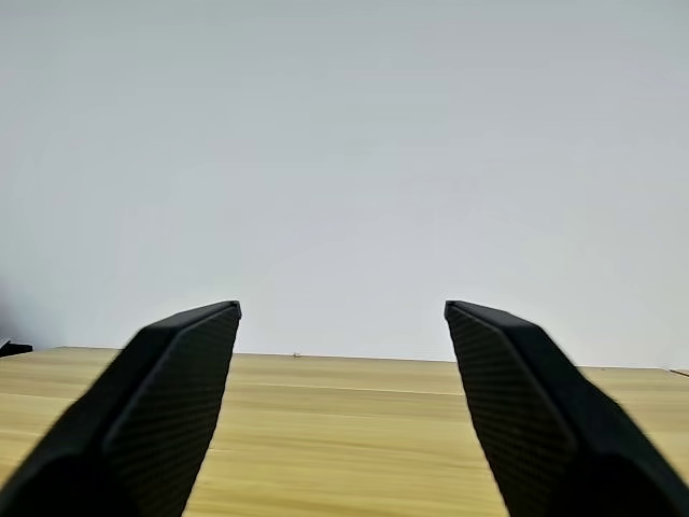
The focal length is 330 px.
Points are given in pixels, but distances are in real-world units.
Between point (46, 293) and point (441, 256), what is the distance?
942 millimetres

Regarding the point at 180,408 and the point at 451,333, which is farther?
the point at 451,333

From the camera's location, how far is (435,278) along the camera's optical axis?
679mm

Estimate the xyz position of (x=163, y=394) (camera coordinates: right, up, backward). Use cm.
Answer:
(-3.6, -2.2, -6.4)

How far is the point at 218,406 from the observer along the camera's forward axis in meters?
0.090

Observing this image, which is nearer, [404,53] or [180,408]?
[180,408]

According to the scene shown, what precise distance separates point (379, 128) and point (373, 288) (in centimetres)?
32.1

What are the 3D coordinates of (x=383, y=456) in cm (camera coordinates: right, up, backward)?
(4.0, -18.8, -35.0)

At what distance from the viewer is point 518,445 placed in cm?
6.6

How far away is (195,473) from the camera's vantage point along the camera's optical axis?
7.8 cm

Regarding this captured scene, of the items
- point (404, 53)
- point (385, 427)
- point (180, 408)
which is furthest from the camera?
point (404, 53)

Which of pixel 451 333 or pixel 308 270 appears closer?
pixel 451 333

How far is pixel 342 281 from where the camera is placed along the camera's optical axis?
0.700m

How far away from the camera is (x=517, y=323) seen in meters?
0.073

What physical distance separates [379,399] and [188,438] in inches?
18.08

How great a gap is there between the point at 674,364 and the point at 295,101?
0.928 m

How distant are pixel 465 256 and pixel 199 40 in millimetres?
702

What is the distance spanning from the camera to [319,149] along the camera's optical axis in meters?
0.666

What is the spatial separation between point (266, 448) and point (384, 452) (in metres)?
0.131

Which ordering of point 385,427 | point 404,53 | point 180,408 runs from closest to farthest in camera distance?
point 180,408, point 385,427, point 404,53

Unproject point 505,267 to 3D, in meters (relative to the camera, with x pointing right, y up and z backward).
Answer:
(0.322, 0.025, -0.661)

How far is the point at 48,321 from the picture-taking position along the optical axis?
80.8cm

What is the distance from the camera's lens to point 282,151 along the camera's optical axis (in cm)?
67.6
